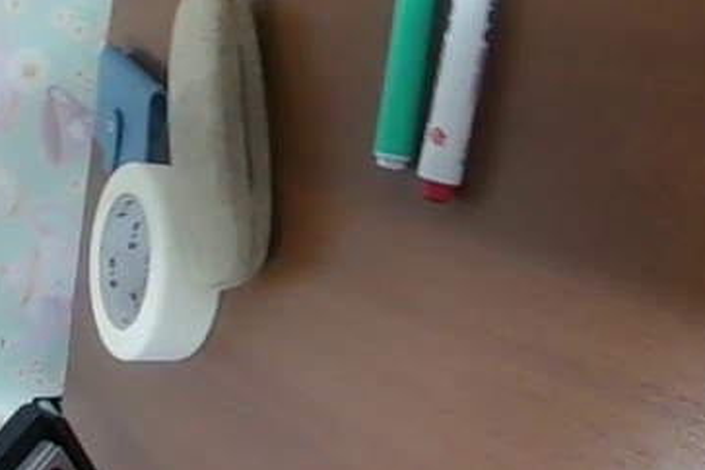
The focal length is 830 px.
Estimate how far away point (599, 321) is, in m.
0.239
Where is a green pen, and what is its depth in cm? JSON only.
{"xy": [404, 84], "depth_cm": 31.5}
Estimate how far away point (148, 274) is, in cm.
46.6
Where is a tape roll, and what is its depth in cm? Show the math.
Position in the image: (152, 294)
Opposite edges: (154, 166), (154, 360)
Span in pixels = 360 - 166 = 194 px
Physical span ≈ 11.0 cm
Depth = focal length · physical span / span in pixels = 830 · 11.0 / 194 = 47.1 cm
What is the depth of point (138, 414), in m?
0.533
